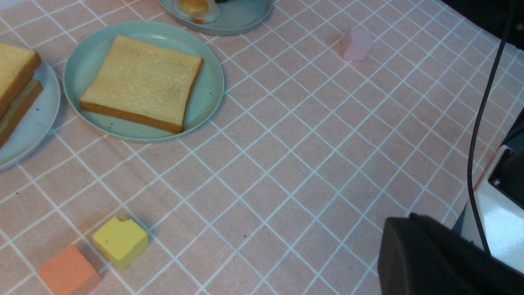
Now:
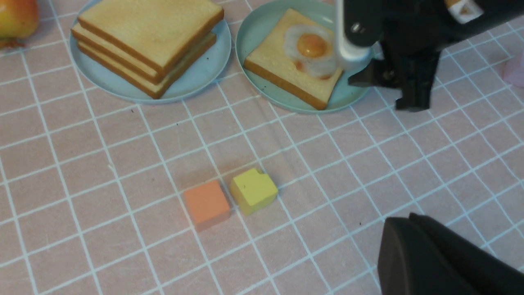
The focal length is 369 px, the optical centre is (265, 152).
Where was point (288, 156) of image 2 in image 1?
[155, 190]
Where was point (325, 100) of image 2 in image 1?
[179, 123]
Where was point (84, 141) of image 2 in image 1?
out of view
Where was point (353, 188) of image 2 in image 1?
[230, 202]
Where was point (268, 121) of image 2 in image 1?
[125, 159]
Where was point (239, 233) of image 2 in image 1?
[118, 291]
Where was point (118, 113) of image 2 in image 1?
out of view
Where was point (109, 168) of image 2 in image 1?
out of view
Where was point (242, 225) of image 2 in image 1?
[119, 282]
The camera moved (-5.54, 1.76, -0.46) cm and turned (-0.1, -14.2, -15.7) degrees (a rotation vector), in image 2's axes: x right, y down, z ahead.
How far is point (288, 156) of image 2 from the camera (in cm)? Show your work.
In image 1: (155, 190)
Lens distortion: small
Corrected for the turn = (155, 190) rotated by (0.1, 14.2, 15.7) degrees = (243, 170)
Shift in x = 243 − 288 = -45 px
Pixels from centre = 243 − 265 = -22 px
Depth = (focal length × move right − pixels from centre × move ahead) ÷ shift = (369 × (-5.54) − (-22) × (-0.46)) ÷ (-45) = (-2044.26 − 10.12) ÷ (-45) = -2054.38 ÷ (-45) = 45.7 cm
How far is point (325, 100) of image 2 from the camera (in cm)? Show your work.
In image 1: (179, 123)
Lens distortion: small
Corrected for the turn = (179, 123) rotated by (0.1, 14.2, 15.7) degrees = (282, 114)
Shift in x = 282 − 325 = -43 px
Pixels from centre = 282 − 265 = 17 px
Depth = (focal length × move right − pixels from centre × move ahead) ÷ shift = (369 × (-5.54) − 17 × (-0.46)) ÷ (-43) = (-2044.26 − (-7.82)) ÷ (-43) = -2036.44 ÷ (-43) = 47.4 cm
